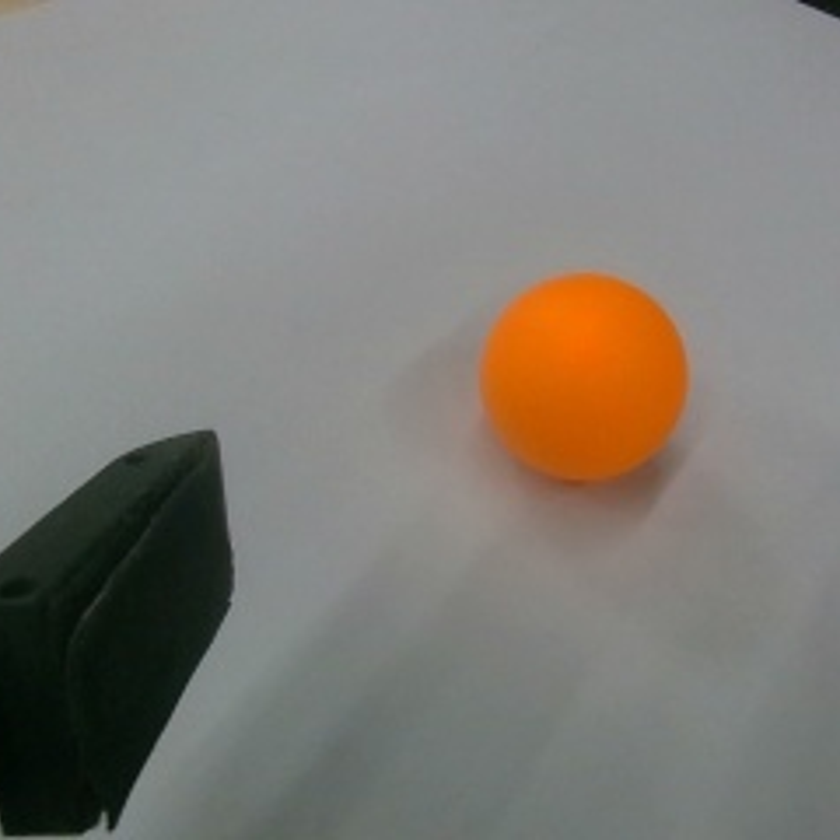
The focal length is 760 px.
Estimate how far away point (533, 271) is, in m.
0.195
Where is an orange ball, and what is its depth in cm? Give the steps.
Location: (586, 358)
Edges: (491, 331), (672, 422)
Apparent size = √((672 - 491)² + (422 - 331)²) = 203 px
Actual size ≈ 3.7 cm
Depth = focal length × actual size / apparent size = 760 × 3.7 / 203 = 13.9 cm
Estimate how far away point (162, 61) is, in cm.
23.2
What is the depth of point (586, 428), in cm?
13.4
